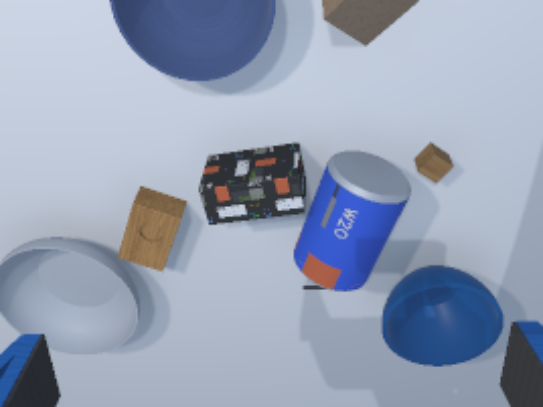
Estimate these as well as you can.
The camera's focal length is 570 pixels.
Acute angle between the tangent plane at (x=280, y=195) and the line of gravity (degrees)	90
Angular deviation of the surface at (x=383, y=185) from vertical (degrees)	1
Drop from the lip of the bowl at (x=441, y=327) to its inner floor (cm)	5.5
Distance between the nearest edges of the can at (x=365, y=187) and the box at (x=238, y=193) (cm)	0.7
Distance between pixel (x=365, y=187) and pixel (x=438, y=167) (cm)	7.8
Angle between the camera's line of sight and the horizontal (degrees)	55
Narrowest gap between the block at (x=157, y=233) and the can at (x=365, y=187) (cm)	11.0
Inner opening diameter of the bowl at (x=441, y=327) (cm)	10.4
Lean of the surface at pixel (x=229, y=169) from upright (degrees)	0
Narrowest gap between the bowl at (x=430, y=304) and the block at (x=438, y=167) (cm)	8.9
